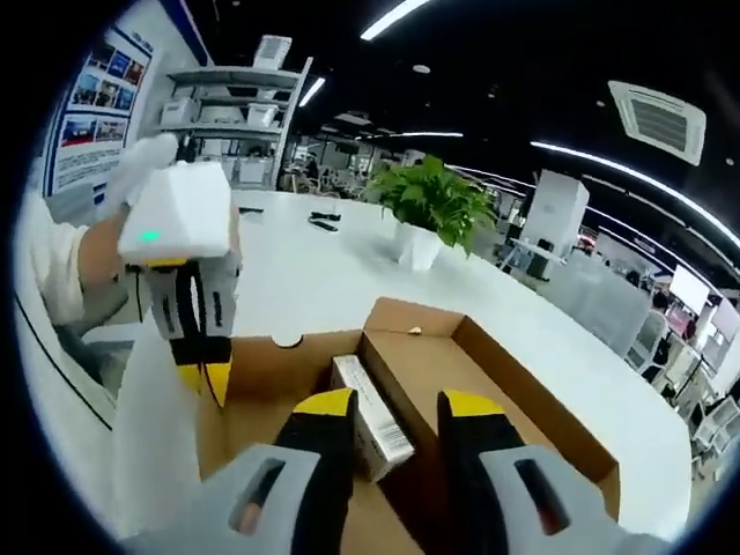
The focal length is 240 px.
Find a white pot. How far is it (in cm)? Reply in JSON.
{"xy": [417, 245], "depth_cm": 68.2}
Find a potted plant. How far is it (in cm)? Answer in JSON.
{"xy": [437, 207], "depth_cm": 61.2}
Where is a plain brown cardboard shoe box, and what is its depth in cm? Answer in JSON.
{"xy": [453, 355], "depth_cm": 28.7}
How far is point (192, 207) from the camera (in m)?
0.10
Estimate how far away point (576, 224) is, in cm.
417.5
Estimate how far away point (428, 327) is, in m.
0.30
